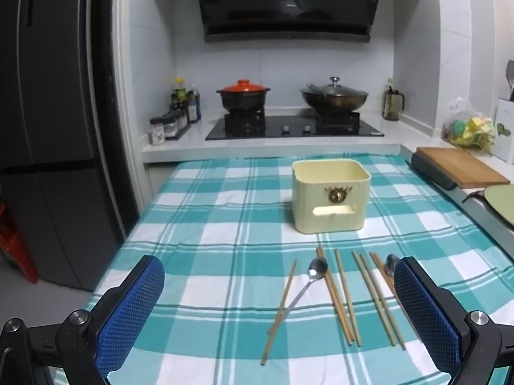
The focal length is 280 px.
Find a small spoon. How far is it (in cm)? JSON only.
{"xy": [318, 266], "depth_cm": 47.2}
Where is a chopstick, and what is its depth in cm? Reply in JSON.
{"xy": [275, 324], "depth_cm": 37.3}
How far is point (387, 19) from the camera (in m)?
1.324
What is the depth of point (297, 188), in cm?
56.7
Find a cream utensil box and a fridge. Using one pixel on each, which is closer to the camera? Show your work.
Cream utensil box: at (330, 189), depth ≈ 55.1 cm
Fridge: at (58, 193), depth ≈ 96.9 cm
Depths: 55.1 < 96.9
Closer to the camera: cream utensil box
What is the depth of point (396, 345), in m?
0.318
